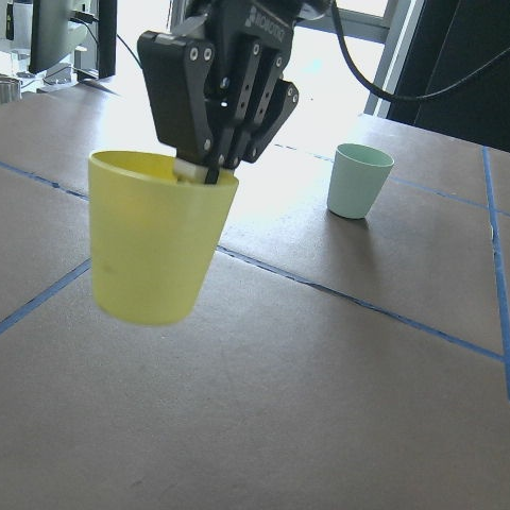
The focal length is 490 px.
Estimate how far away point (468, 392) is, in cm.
41.8
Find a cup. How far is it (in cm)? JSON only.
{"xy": [155, 223], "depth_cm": 25.1}
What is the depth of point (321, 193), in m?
0.73
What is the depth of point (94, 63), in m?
1.16
